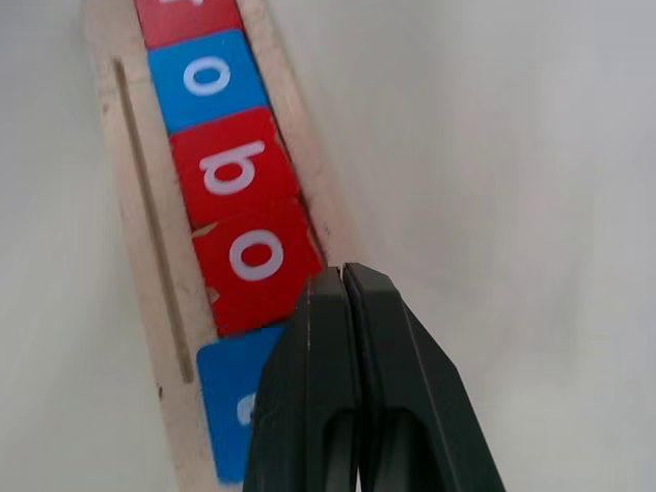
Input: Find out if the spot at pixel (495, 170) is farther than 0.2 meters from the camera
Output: No.
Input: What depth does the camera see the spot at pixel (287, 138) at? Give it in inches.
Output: About 5 inches.
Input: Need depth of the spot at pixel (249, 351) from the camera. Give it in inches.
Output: About 4 inches.
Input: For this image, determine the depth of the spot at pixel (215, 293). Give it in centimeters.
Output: Roughly 11 centimeters.
